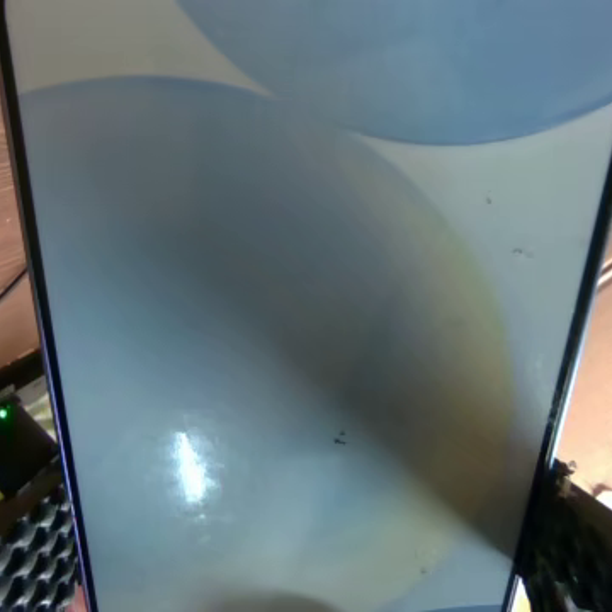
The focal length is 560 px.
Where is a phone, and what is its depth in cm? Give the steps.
Position in the image: (313, 340)
Opposite edges: (39, 306), (587, 306)
Apparent span = 587 - 39 = 548 px
Physical span: about 7.4 cm
Depth = focal length * physical span / apparent span = 560 * 7.4 / 548 = 7.6 cm
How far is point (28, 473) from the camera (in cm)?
45.4
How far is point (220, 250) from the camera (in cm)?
7.2
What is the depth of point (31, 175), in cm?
6.9
